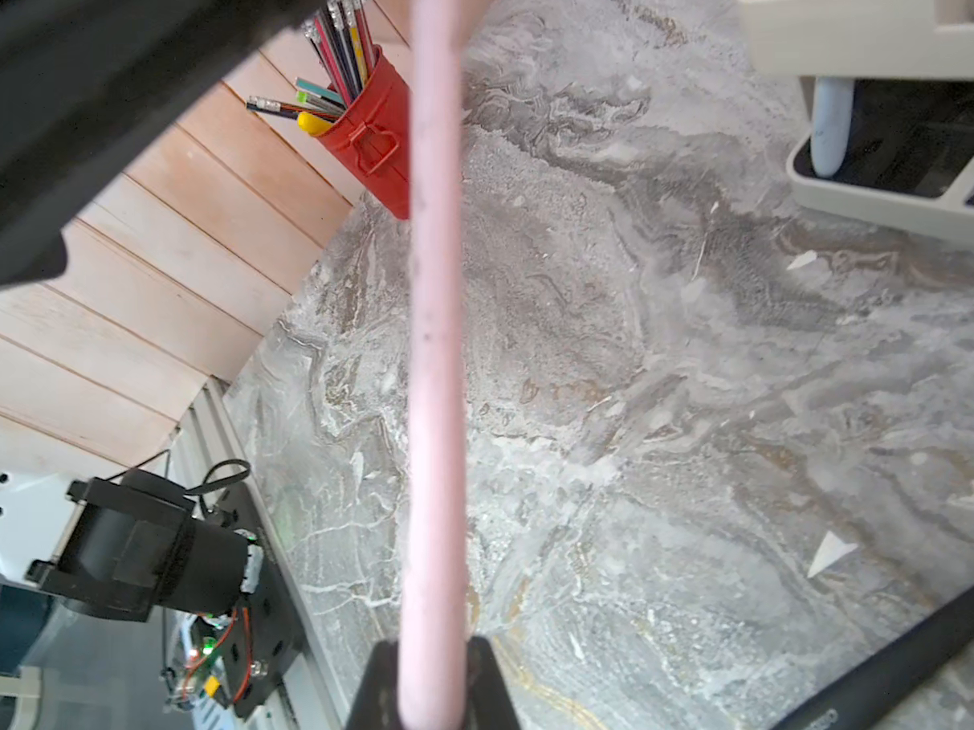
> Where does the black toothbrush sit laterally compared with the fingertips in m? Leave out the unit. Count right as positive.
+0.132
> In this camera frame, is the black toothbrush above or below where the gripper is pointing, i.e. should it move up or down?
down
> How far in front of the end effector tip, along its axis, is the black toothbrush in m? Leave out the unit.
0.052
